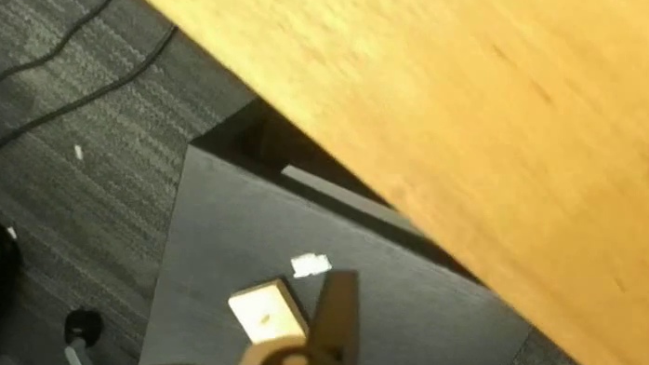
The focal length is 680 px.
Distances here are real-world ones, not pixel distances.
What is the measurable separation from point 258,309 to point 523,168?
0.419m

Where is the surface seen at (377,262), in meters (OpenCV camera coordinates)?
(0.044, 0.065, 0.552)

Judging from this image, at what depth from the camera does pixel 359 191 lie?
22.91 inches

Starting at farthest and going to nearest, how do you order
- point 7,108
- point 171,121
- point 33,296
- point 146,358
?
1. point 33,296
2. point 7,108
3. point 171,121
4. point 146,358

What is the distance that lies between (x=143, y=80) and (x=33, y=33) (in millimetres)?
196

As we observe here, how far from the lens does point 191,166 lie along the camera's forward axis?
0.578m

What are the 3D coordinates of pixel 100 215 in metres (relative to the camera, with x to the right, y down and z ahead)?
(-0.398, 0.061, 1.295)

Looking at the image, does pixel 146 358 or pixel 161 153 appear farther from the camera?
pixel 161 153

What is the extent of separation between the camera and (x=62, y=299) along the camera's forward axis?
1420 mm

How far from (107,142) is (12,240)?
0.328 metres

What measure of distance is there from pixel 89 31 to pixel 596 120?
106.1 cm

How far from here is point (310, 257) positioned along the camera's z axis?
1.881ft

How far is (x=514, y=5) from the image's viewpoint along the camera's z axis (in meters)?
0.198

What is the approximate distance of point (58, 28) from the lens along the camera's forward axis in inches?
45.64

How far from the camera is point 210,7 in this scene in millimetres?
233

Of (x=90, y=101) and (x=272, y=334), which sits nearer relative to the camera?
(x=272, y=334)

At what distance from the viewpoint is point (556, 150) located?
0.210 m

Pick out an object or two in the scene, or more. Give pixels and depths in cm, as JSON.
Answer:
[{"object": "low black stand", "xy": [409, 314], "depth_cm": 56.3}]
